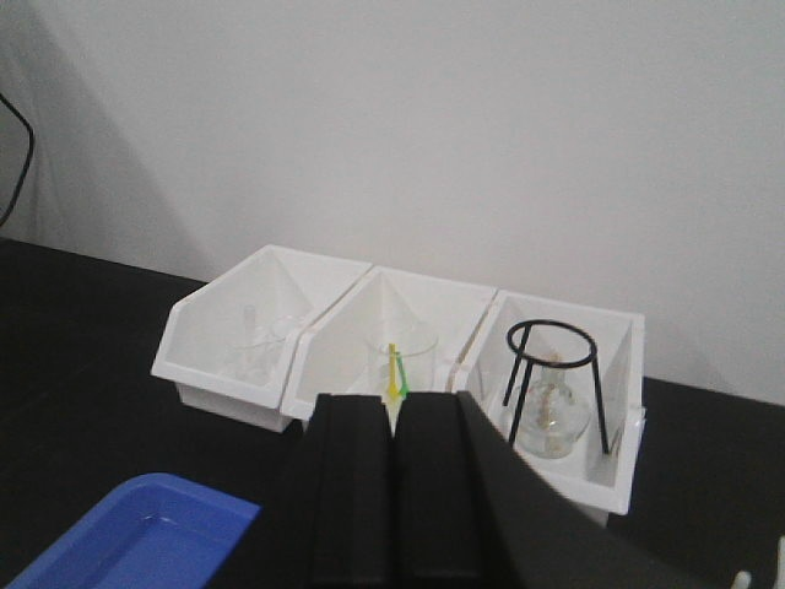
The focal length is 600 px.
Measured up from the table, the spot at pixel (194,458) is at 0.0 centimetres.
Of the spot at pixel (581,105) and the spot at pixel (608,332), the spot at pixel (608,332) is lower.
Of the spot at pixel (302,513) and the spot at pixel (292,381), the spot at pixel (302,513) is higher.
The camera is 42.9 centimetres above the table.
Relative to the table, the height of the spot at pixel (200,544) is 0.0 centimetres.
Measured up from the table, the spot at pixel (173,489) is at 3.4 centimetres.
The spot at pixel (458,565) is 36.5 centimetres above the table.
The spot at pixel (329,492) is 36.4 centimetres above the table.
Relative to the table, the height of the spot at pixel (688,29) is 38.6 centimetres.
